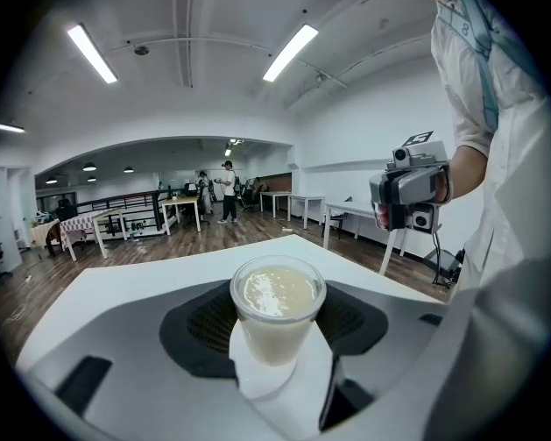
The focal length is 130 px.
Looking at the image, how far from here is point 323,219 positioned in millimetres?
3060

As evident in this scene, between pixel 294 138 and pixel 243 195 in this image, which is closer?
pixel 294 138

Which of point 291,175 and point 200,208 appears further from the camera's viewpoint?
point 291,175

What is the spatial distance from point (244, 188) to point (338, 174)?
3516 millimetres

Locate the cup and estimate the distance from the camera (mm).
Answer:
(277,306), 69 mm

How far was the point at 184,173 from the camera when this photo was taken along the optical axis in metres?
5.034

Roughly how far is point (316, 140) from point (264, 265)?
3.303 metres

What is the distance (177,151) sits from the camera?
460.7 centimetres

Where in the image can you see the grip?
(406, 186)

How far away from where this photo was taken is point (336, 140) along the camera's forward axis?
2.223m

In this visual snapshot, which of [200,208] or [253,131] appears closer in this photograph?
[253,131]

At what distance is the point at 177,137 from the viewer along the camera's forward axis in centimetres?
208.1

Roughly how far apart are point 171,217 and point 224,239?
2.187m

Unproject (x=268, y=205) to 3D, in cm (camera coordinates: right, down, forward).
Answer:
(-26.2, -55.8, 490.4)

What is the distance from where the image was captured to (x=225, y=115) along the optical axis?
7.550 ft

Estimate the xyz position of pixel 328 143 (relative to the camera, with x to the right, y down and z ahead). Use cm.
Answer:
(109.2, -160.9, 241.4)

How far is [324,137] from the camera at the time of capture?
2.447 m

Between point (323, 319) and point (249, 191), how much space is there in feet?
16.457

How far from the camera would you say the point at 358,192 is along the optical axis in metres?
2.140
